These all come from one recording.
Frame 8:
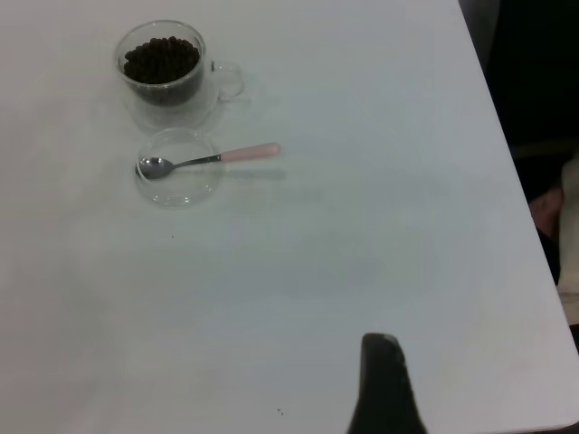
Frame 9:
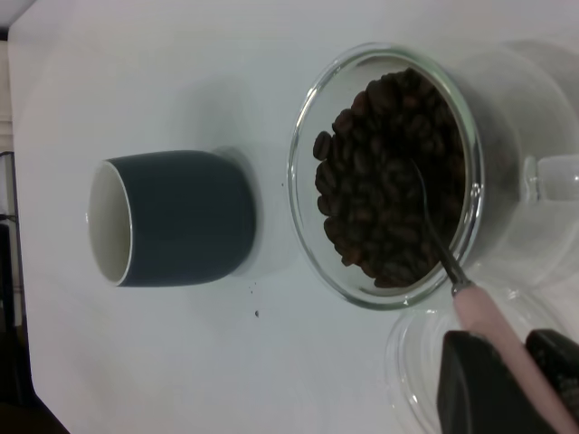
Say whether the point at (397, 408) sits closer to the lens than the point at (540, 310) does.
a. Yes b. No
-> b
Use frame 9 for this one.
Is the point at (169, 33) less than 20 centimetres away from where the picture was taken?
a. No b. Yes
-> a
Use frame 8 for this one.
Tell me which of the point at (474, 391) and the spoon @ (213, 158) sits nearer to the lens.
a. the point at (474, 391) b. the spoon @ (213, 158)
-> a
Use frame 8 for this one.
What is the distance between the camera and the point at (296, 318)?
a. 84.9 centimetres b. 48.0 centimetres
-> b
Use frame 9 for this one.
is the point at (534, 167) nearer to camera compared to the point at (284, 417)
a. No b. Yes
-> b
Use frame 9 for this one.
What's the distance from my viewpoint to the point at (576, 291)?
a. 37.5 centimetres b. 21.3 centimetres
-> b
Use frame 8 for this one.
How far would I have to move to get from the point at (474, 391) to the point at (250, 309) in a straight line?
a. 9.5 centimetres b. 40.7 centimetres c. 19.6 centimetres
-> c
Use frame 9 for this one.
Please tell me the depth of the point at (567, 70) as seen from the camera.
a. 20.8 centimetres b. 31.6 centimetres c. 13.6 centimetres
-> a
